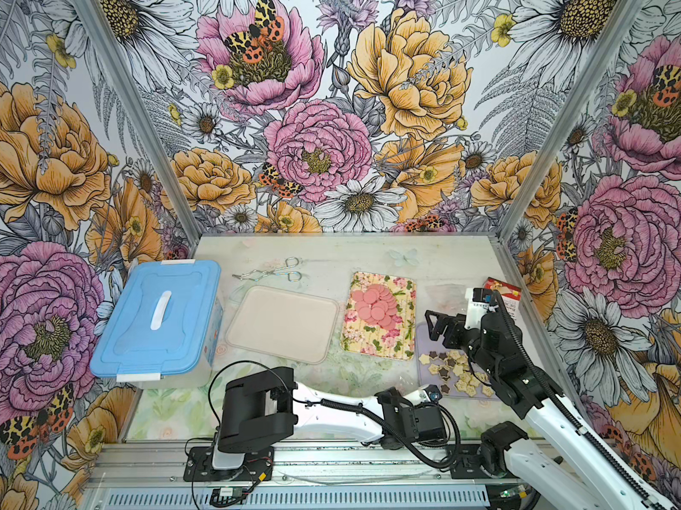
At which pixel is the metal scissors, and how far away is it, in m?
(290, 263), 1.156 m
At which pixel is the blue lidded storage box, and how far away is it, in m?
(164, 329), 0.788 m
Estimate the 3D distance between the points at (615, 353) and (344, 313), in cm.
69.3
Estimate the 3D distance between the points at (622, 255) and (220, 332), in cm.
106.8
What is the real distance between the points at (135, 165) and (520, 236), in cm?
128.4
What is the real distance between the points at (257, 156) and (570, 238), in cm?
96.8
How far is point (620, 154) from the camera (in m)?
0.768
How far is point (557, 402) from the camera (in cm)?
50.0
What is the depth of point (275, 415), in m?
0.434
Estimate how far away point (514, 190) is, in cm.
113.8
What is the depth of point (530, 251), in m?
1.122
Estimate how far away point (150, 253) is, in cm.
98.2
